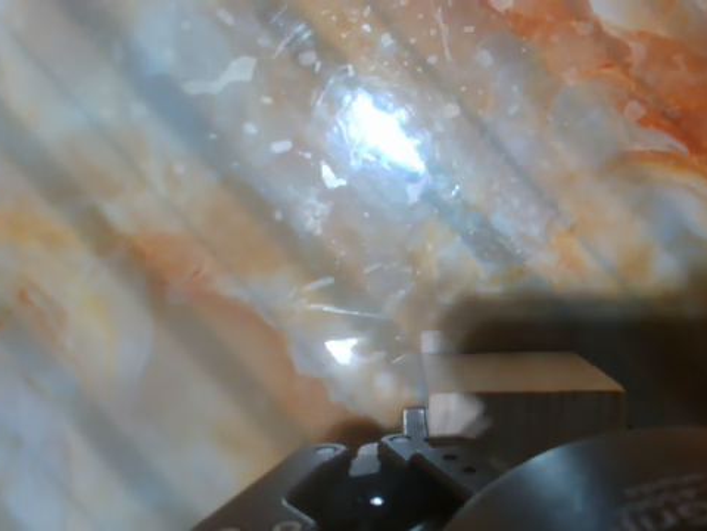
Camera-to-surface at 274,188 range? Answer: 0.215 m
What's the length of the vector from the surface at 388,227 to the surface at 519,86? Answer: 0.060 m
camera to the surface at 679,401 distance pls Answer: 0.209 m
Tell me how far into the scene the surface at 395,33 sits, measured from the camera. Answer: 0.209 m
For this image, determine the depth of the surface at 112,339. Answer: 0.221 m
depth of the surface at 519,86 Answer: 0.207 m
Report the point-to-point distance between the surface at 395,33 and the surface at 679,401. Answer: 0.148 m
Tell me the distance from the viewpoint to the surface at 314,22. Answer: 0.211 m
